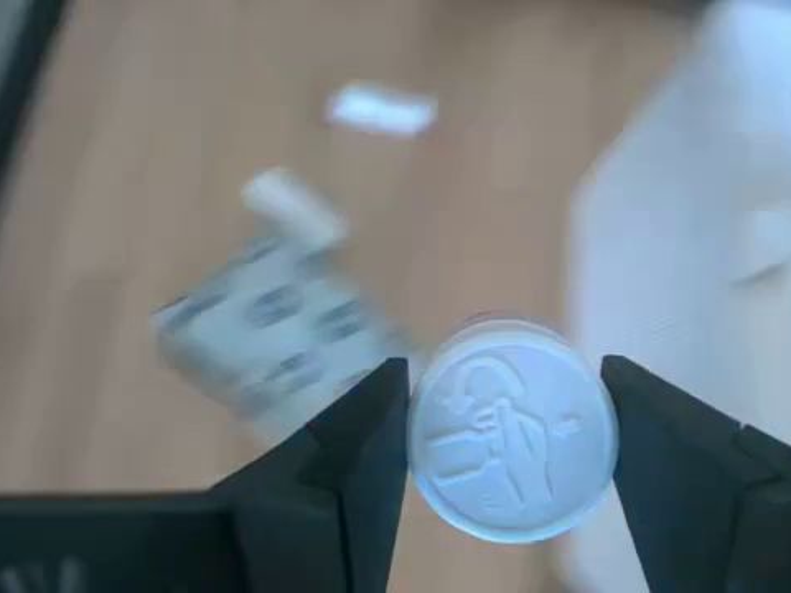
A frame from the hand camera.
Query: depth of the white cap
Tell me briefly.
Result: Approximately 3.5 inches.
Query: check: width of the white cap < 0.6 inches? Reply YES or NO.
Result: NO
